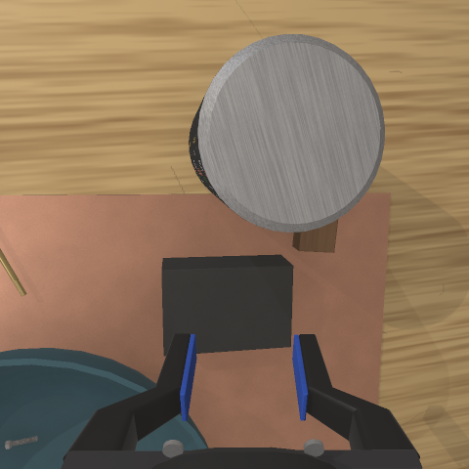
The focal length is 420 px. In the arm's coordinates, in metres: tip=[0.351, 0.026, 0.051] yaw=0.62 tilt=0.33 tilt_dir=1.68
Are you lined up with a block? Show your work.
Block: at (228, 302)
Where the gripper would land: (220, 283)
Offset right in the image ≈ 0.004 m
Offset up in the image ≈ -0.012 m
Image right, in the arm's axes = (cos(yaw), sin(yaw)) = (cos(0.62), sin(0.62)) = (0.814, 0.581)
Image up, in the arm's axes = (-sin(yaw), cos(yaw)) = (-0.581, 0.814)
Move = offset right × image right + offset up × image up = 0.004 × (0.814, 0.581) + (-0.012) × (-0.581, 0.814) = (0.010, -0.007) m
Target = tip + move = (0.351, 0.026) + (0.010, -0.007) = (0.361, 0.019) m
Distance to move = √(0.010² + (-0.007)²) = 0.012 m
Lined up (within 0.02 m)? 0.012 < 0.02, so yes
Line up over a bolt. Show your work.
Bolt: at (20, 442)
Where the gripper would land: (220, 283)
Offset right in the image ≈ -0.122 m
Offset up in the image ≈ -0.102 m
Image right, in the arm's axes = (cos(yaw), sin(yaw)) = (cos(0.62), sin(0.62)) = (0.814, 0.581)
Image up, in the arm's axes = (-sin(yaw), cos(yaw)) = (-0.581, 0.814)
Move = offset right × image right + offset up × image up = -0.122 × (0.814, 0.581) + (-0.102) × (-0.581, 0.814) = (-0.040, -0.154) m
Target = tip + move = (0.351, 0.026) + (-0.040, -0.154) = (0.311, -0.128) m
Distance to move = √((-0.040)² + (-0.154)²) = 0.159 m
Lined up already (within 0.02 m)? 0.159 ≥ 0.02, so no
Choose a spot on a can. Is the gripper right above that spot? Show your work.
Can: at (288, 133)
Where the gripper would land: (220, 283)
Offset right in the image ≈ 0.018 m
Offset up in the image ≈ 0.080 m
Image right, in the arm's axes = (cos(yaw), sin(yaw)) = (cos(0.62), sin(0.62)) = (0.814, 0.581)
Image up, in the arm's axes = (-sin(yaw), cos(yaw)) = (-0.581, 0.814)
Move = offset right × image right + offset up × image up = 0.018 × (0.814, 0.581) + 0.080 × (-0.581, 0.814) = (-0.032, 0.076) m
Target = tip + move = (0.351, 0.026) + (-0.032, 0.076) = (0.319, 0.102) m
Distance to move = √((-0.032)² + 0.076²) = 0.082 m
Lined up (within 0.02 m)? 0.082 ≥ 0.02, so no
